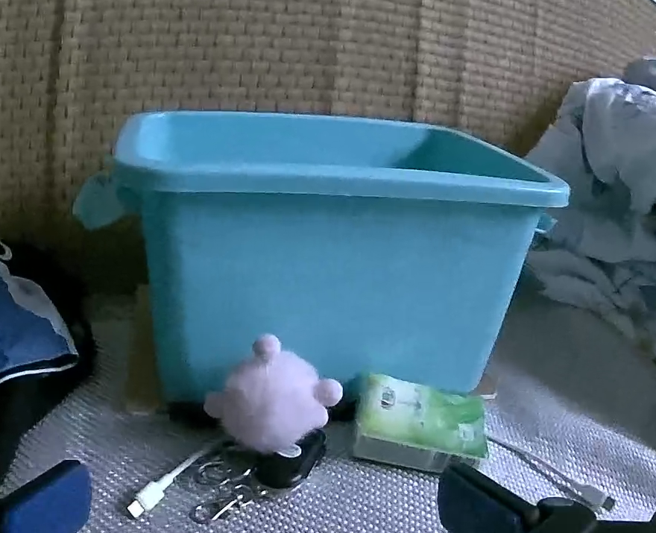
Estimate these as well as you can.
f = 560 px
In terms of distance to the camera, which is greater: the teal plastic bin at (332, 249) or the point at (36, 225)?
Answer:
The point at (36, 225).
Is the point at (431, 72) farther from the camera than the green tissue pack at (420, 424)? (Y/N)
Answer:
Y.
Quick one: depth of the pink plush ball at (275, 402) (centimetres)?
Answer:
Approx. 25.5 cm.
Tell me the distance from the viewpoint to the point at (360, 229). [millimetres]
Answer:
Approx. 281 mm.
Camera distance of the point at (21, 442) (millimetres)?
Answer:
Approx. 270 mm.
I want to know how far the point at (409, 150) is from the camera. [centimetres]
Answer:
Approx. 44.2 cm.
